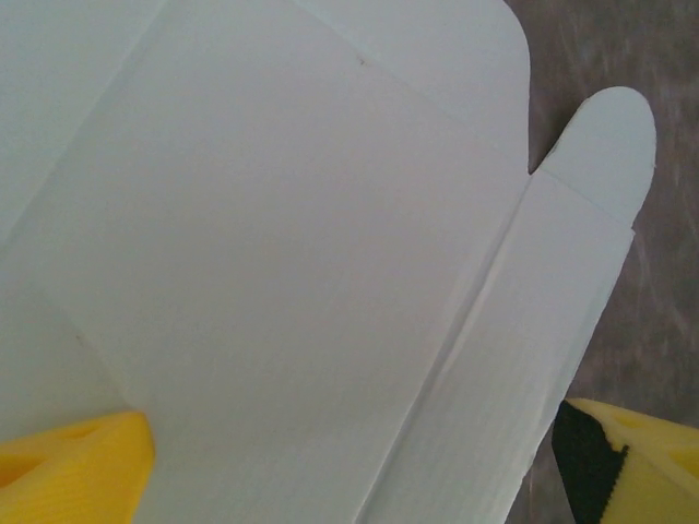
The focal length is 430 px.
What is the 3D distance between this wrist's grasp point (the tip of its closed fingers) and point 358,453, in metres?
0.02

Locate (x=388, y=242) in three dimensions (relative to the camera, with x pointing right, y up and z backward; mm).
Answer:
(12, 5, -114)

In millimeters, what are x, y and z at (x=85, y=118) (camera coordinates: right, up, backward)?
(-57, 32, -94)

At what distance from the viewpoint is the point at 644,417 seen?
0.259ft

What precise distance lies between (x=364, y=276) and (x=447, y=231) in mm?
27

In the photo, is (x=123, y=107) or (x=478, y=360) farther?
(x=478, y=360)

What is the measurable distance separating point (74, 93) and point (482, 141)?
10.2cm

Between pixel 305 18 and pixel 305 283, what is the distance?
67 millimetres

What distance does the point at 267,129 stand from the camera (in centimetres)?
10.5

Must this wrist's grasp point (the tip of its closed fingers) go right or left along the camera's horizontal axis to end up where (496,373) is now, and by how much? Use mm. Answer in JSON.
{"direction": "right", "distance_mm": 43}

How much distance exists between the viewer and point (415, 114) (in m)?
0.12

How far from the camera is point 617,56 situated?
0.14m

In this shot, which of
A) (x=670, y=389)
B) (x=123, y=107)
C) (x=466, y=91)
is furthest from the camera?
(x=670, y=389)

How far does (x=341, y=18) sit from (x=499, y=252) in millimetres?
76

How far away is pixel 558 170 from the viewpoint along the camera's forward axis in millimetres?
129

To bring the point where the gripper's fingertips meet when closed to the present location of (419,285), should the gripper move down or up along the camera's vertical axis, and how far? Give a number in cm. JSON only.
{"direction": "up", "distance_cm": 2.9}

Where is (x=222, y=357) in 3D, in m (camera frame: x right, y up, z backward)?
(-0.029, -0.023, -0.102)

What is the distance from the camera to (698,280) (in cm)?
14.5

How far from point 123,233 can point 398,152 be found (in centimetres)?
7.0

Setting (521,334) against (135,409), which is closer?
(135,409)

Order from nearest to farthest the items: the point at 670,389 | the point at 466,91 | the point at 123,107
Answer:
the point at 123,107, the point at 466,91, the point at 670,389

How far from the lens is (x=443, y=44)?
0.387 feet

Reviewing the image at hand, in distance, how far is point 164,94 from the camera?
9.8cm

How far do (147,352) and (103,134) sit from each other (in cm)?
5.0

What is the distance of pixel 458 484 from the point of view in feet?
0.39

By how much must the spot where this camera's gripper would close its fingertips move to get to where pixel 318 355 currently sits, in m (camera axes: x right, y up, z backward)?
(-0.008, 0.011, -0.015)

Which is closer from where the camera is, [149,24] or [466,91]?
[149,24]
